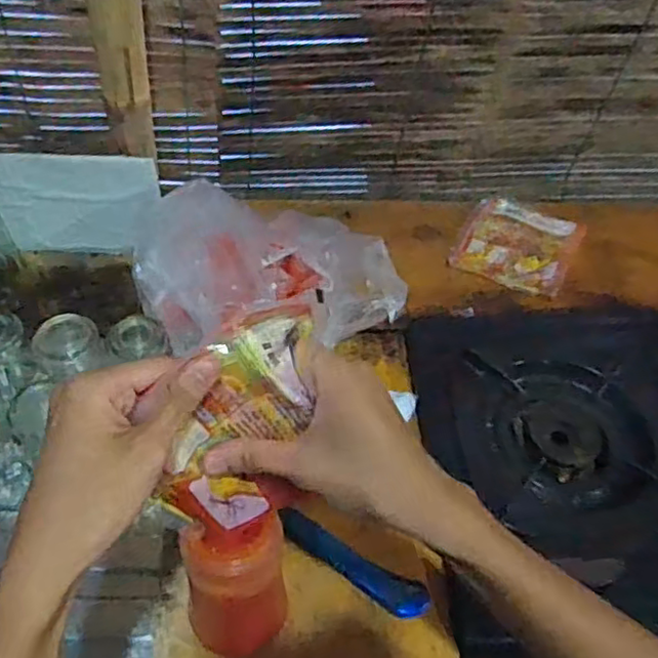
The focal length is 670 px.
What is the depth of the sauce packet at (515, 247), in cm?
83.3
